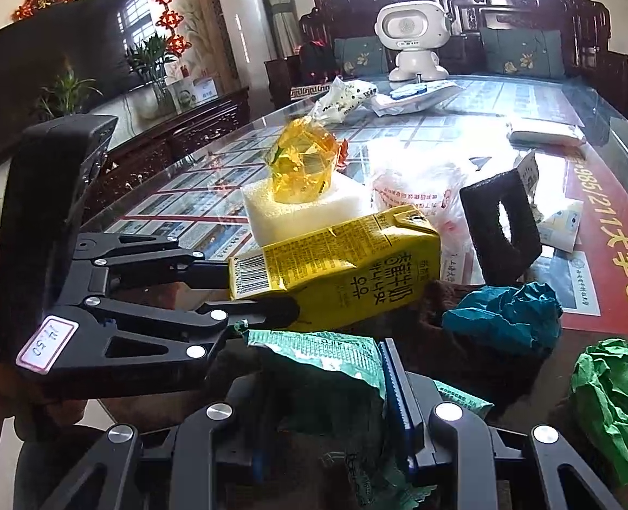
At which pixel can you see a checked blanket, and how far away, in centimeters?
I don't see the checked blanket anywhere in the frame.
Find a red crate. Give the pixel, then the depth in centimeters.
I don't see the red crate anywhere in the frame.
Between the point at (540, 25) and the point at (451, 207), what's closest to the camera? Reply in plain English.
Pretty sure it's the point at (451, 207).
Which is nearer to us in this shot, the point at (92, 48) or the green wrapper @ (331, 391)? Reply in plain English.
It looks like the green wrapper @ (331, 391) is nearer.
